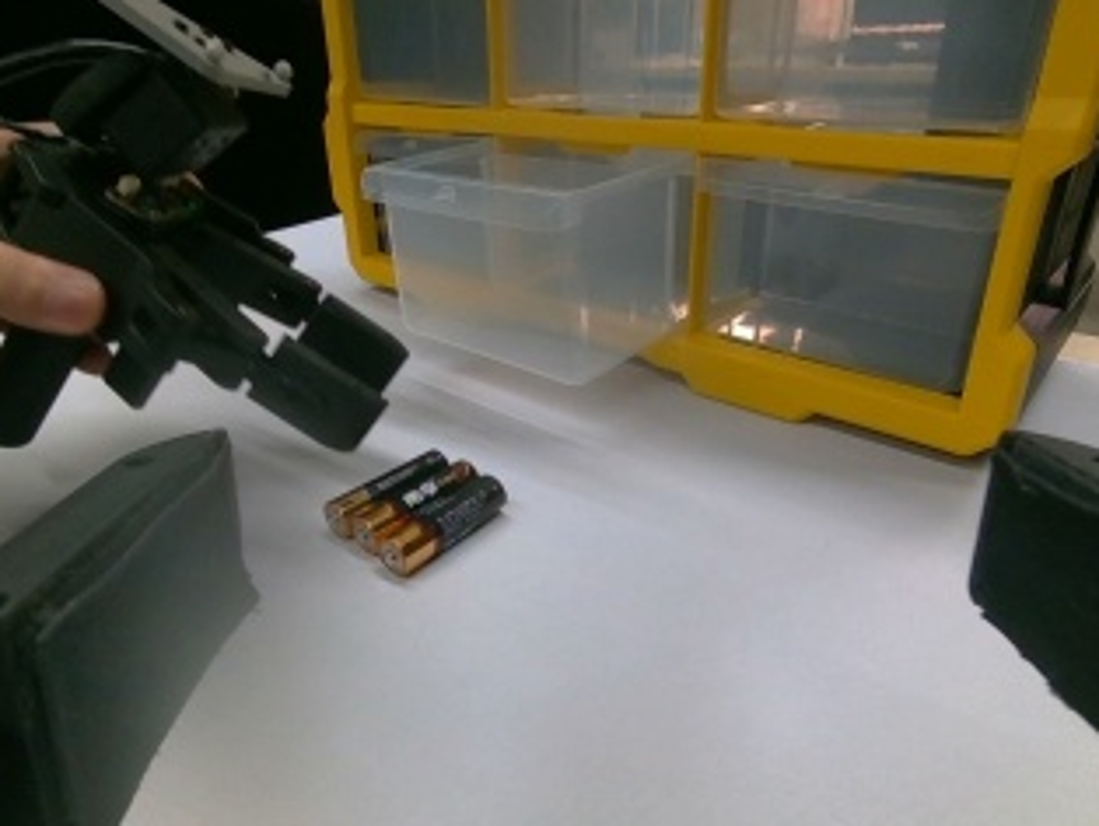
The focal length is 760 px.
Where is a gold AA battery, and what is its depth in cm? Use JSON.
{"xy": [449, 519], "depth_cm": 25.2}
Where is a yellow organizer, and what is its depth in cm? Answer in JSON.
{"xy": [827, 141], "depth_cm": 28.1}
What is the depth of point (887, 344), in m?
0.302
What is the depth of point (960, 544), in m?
0.248
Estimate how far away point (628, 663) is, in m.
0.206
